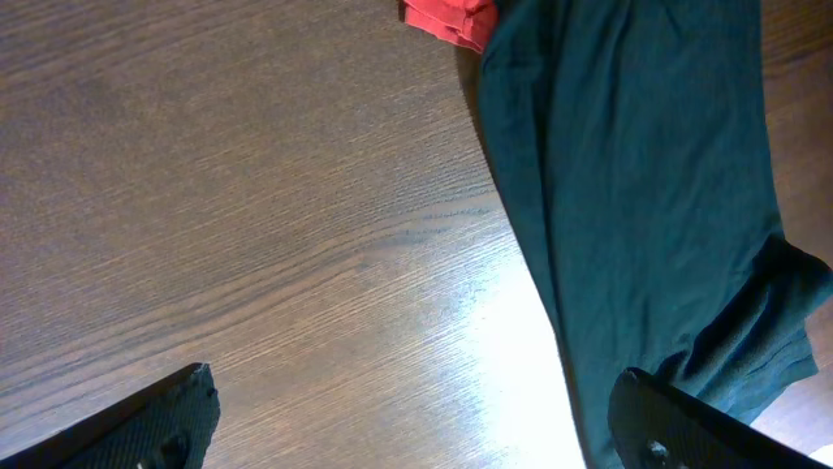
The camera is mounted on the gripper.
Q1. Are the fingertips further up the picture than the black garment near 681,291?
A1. No

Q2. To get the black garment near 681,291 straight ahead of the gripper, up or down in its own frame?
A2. Down

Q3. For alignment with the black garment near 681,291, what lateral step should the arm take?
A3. Right 8.4 inches

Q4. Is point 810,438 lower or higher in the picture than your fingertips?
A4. Lower

